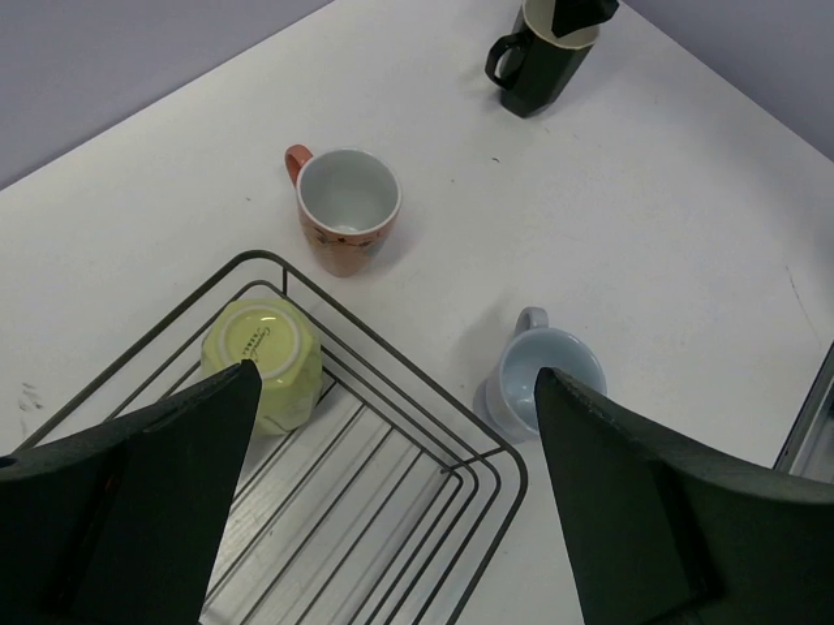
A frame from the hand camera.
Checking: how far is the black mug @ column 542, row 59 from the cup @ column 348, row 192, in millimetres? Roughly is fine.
250 mm
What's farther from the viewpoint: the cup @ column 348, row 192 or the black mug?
The black mug
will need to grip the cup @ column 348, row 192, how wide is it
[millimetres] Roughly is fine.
83 mm
